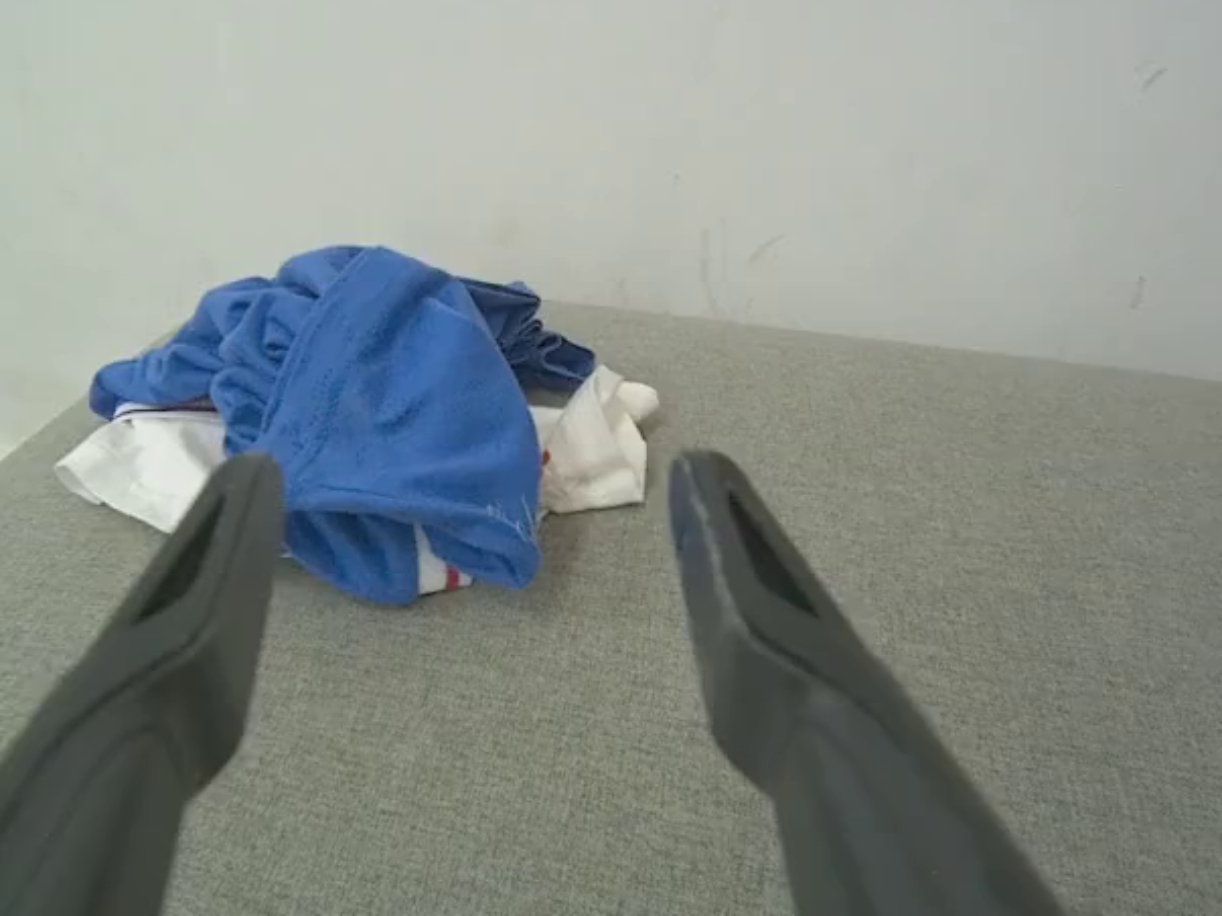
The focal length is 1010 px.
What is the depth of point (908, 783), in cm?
6.4
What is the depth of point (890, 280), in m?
0.656
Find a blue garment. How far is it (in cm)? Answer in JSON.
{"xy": [361, 359], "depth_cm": 32.5}
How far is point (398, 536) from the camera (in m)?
0.323
